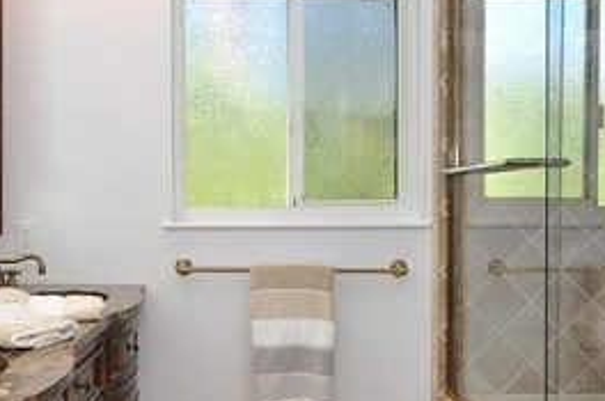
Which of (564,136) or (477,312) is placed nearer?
(564,136)

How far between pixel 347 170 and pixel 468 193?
435 millimetres

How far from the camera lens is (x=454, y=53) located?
2.48 metres

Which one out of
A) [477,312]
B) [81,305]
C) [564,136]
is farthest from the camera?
[477,312]

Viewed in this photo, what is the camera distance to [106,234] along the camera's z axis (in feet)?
7.78

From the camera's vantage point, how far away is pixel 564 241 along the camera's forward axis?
215cm

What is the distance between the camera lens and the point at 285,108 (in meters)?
2.53

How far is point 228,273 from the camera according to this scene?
7.96ft

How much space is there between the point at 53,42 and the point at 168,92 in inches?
17.8

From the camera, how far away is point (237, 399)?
2443mm

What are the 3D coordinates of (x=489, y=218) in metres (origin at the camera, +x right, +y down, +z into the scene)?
(0.60, 0.05, 2.34)

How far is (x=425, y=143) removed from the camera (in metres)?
2.52

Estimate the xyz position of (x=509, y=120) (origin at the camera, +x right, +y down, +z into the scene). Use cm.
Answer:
(63, -26, 222)

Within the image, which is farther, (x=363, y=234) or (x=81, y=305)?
(x=363, y=234)

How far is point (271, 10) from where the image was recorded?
2.52 meters

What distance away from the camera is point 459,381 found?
8.10 feet

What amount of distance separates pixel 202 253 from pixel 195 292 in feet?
0.47

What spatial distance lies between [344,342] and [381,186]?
58 cm

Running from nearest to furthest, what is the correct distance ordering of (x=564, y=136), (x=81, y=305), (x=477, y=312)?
(x=81, y=305)
(x=564, y=136)
(x=477, y=312)

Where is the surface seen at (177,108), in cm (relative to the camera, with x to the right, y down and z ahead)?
(-47, -34, 245)

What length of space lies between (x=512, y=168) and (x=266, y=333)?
3.10ft

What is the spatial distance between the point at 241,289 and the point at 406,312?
592 mm

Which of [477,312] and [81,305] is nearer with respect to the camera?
[81,305]
